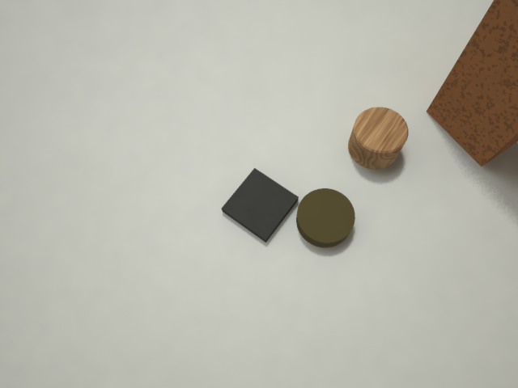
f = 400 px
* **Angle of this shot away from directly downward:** 22°
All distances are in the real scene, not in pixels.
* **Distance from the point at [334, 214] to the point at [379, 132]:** 79 millimeters
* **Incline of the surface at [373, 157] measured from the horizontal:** 90°
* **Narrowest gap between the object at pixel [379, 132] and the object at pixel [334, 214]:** 39 millimeters
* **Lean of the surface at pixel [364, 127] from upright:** 90°
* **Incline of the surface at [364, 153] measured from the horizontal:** 90°
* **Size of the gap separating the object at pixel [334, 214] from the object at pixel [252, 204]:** 5 millimeters
